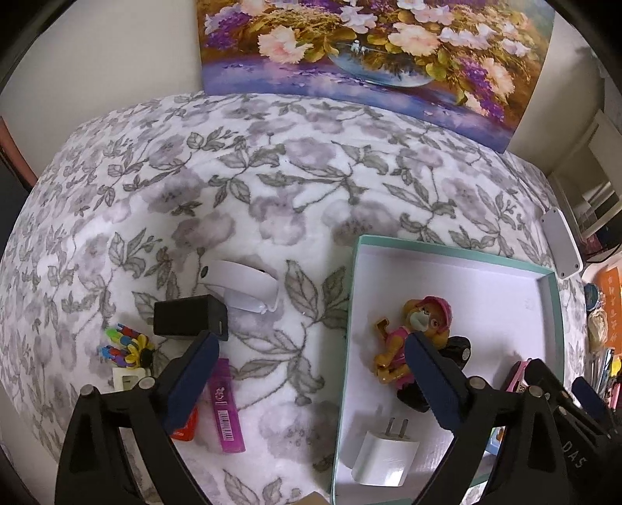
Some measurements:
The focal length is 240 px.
Find the distance between the point at [262, 279] and the camera.
A) 8.8cm
B) 16.5cm
C) 30.7cm
B) 16.5cm
Let me check the distance from the point at [358, 116] to the point at [304, 181].
A) 37.6cm
B) 17.2cm
B) 17.2cm
Say which is nearer to the lens: the point at [339, 124] or the point at [343, 266].
A) the point at [339, 124]
B) the point at [343, 266]
B) the point at [343, 266]
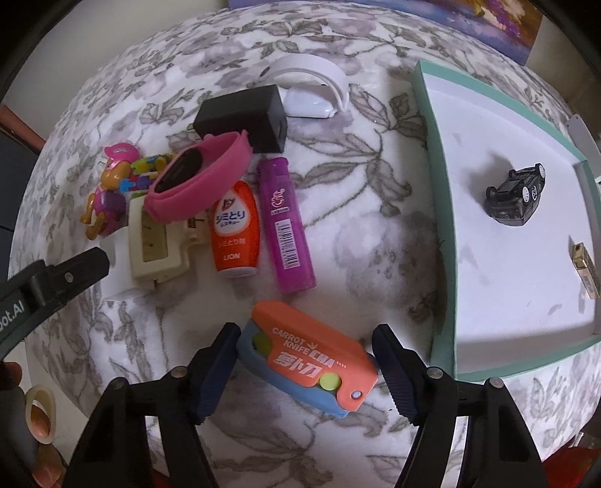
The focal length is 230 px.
Find the distance between the point at [435, 298] and the camera.
A) 12.0cm
B) 5.7cm
C) 25.1cm
A) 12.0cm
Let me check the distance from the point at [435, 298] to the point at [278, 131].
A) 9.3cm
B) 13.8cm
B) 13.8cm
